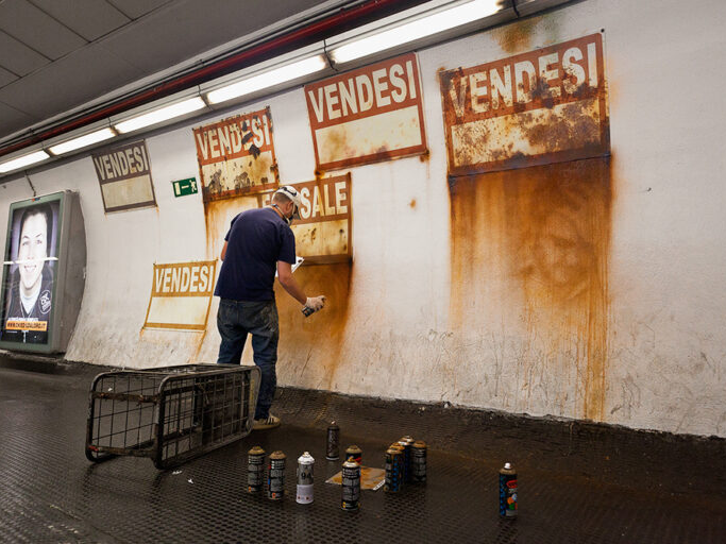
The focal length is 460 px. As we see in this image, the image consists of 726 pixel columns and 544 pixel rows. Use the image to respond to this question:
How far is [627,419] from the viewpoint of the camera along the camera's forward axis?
8.79ft

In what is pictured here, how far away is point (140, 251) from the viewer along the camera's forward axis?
5.56m

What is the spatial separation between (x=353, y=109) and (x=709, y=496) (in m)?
3.45

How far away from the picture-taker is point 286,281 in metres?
3.21

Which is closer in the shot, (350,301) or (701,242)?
(701,242)

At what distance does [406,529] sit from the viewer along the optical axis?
5.94ft

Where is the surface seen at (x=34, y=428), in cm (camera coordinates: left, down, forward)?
(228, 109, 313)

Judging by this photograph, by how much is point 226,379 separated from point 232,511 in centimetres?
99

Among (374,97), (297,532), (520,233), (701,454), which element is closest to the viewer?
(297,532)

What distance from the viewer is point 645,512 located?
2009 mm

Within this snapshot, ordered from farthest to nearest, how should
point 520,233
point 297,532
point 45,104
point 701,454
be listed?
point 45,104
point 520,233
point 701,454
point 297,532

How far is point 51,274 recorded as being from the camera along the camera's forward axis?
5.96m

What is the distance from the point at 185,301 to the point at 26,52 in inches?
112

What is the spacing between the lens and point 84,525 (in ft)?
5.81

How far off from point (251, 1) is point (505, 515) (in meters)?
3.95

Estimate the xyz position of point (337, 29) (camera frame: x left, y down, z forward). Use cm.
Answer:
(20, -187, 351)

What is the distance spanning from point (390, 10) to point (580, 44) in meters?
1.31

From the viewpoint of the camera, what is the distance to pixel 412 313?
3.58 metres

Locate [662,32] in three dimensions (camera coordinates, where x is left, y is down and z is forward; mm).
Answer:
(-1800, -1440, 2771)

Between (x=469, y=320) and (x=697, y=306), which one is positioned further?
(x=469, y=320)

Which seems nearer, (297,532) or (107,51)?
(297,532)

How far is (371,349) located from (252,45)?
9.64 feet

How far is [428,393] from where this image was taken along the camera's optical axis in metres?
3.37
